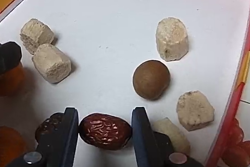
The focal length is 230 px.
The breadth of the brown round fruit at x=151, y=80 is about 24 millimetres.
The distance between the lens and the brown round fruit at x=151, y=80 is 138 millimetres.
